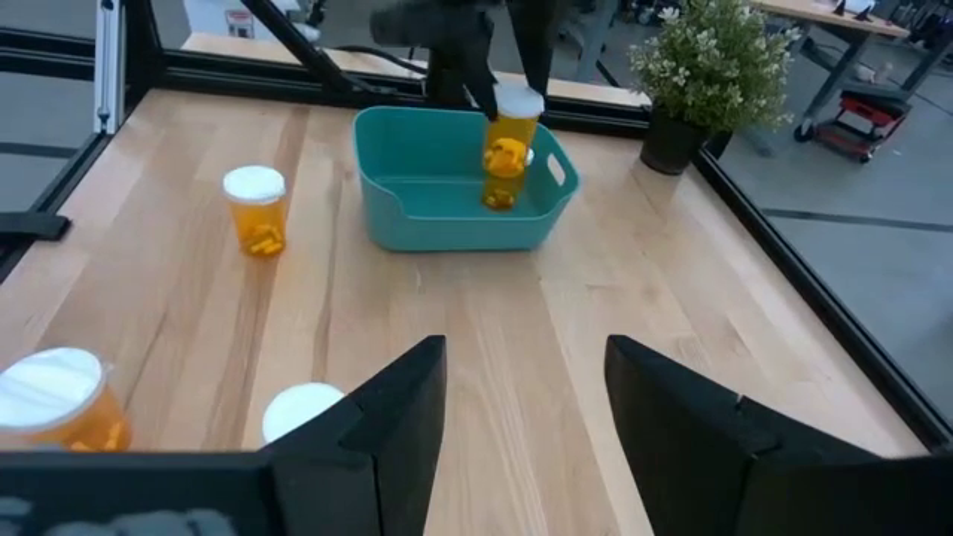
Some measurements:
How far forward, along the gripper's axis, is the teal bin at (419, 146) from the tips of the jaws? [m]
Answer: ~0.42 m
Determine whether the teal bin at (419, 146) is positioned to the right of the gripper in the frame. Yes or no?
Answer: no
